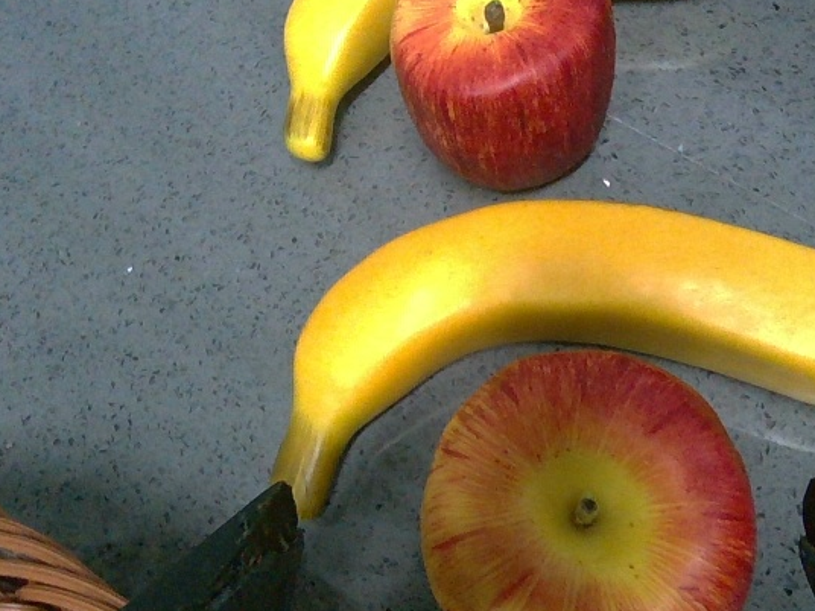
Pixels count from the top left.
Query: Is the gripper currently to the right of the yellow banana near (765, 310), so that it must move left? (Y/N)
Result: N
Query: How would you describe where the apple basket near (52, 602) is, relative to the fingers, on all three gripper axes, in cm? Digits only. Use signs: + is left and down and forward.
Result: (+9.0, +2.7, -0.2)
Query: How far does the camera sit from the yellow banana near (765, 310), in cm? Digits only.
Result: 14.9
